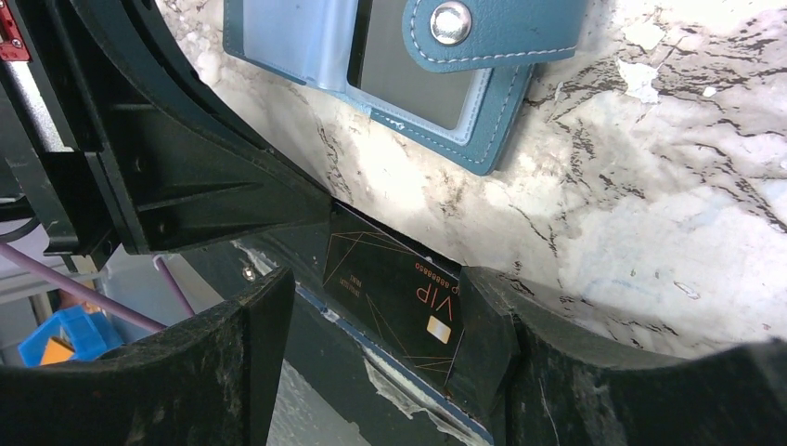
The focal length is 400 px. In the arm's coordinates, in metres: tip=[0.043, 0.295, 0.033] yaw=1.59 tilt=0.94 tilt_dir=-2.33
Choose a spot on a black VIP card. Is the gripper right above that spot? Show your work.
Black VIP card: at (397, 290)
Spot straight below the gripper: (420, 258)
Offset right in the picture ≈ -0.013 m
Offset up in the picture ≈ -0.019 m
Picture right, in the arm's axes = (cos(yaw), sin(yaw)) = (cos(1.59), sin(1.59)) = (-0.019, 1.000)
Picture up, in the arm's axes = (-sin(yaw), cos(yaw)) = (-1.000, -0.019)
Move = offset right * picture right + offset up * picture up = -0.013 * (-0.019, 1.000) + (-0.019) * (-1.000, -0.019) = (0.019, -0.013) m
Goal = tip + move = (0.043, 0.295) + (0.019, -0.013) = (0.062, 0.282) m
Distance to move = sqrt(0.019^2 + (-0.013)^2) = 0.023 m
Lined up (within 0.02 m)? 0.023 >= 0.02, so no
